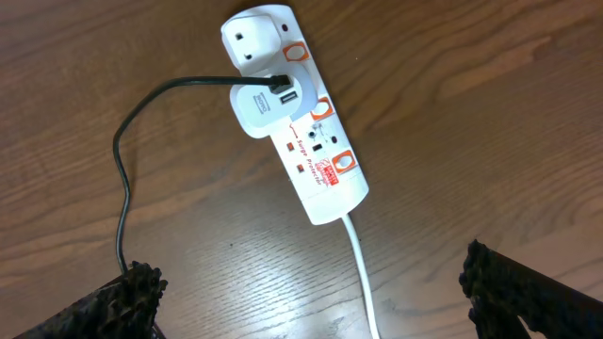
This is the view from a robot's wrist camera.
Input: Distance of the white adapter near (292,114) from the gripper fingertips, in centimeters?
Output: 17.4
